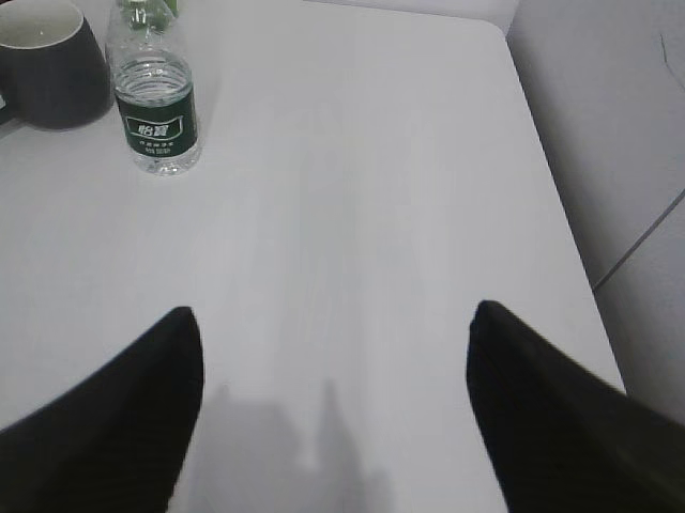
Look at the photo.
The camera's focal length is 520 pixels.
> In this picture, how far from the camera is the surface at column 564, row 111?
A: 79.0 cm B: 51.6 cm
B: 51.6 cm
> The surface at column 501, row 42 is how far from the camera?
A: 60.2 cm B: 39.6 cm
A: 60.2 cm
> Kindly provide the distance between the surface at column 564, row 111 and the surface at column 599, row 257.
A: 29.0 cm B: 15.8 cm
B: 15.8 cm
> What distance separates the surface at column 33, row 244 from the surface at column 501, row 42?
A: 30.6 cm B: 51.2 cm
B: 51.2 cm
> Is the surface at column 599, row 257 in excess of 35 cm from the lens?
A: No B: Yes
B: Yes
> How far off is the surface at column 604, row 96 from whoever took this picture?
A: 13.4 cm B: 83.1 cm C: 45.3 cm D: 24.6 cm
C: 45.3 cm
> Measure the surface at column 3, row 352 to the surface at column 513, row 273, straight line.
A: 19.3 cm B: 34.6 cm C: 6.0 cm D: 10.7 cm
B: 34.6 cm
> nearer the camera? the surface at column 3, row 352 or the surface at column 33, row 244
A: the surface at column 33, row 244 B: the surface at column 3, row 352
B: the surface at column 3, row 352
